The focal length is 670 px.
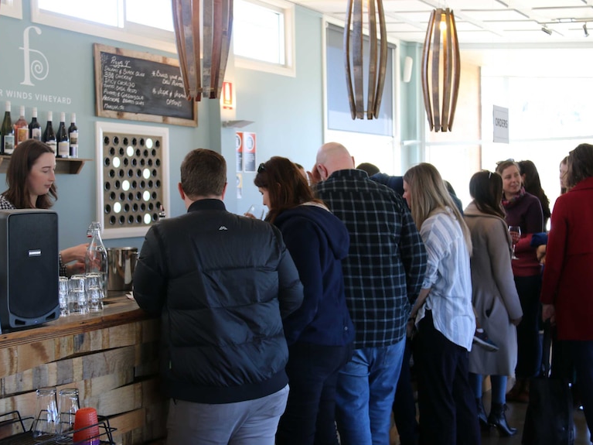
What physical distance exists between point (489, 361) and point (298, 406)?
5.59ft

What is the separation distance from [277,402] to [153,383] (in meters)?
0.51

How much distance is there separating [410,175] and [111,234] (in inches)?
117

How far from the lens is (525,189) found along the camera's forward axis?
5.01m

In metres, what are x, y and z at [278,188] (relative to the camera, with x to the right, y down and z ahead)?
(-0.07, -0.13, 2.59)

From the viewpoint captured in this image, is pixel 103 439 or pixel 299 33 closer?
pixel 103 439

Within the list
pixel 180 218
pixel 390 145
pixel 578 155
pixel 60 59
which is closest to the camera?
pixel 180 218

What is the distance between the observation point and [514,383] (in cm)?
471

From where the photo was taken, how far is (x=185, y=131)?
625 centimetres

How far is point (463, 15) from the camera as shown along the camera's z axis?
25.6ft

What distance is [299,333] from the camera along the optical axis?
2461mm

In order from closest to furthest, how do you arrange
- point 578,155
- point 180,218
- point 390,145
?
point 180,218 → point 578,155 → point 390,145

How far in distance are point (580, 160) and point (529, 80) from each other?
7142 millimetres

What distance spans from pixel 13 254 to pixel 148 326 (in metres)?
0.61

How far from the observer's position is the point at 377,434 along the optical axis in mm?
3086

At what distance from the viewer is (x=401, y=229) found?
298 centimetres

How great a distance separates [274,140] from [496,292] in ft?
13.1

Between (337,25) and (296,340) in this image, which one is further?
(337,25)

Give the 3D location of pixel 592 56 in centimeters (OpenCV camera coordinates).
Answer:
(410, -230, 934)

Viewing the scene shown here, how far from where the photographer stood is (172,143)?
6101 mm

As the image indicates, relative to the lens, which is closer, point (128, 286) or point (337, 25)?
point (128, 286)

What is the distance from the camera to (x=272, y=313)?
2218 millimetres

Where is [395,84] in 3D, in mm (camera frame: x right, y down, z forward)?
(1391, -1936, 9453)
